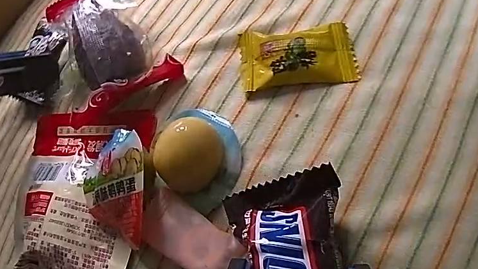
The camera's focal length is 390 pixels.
Operator: Where would you grab the yellow packet at column 312, row 56, its left or right side, to pull it out toward the nearest side edge of the image?
Robot: right
Operator: If you stood where the camera is, facing the same way, which way, left or right, would you turn your head to look straight at the yellow packet at column 312, row 56?
Robot: right
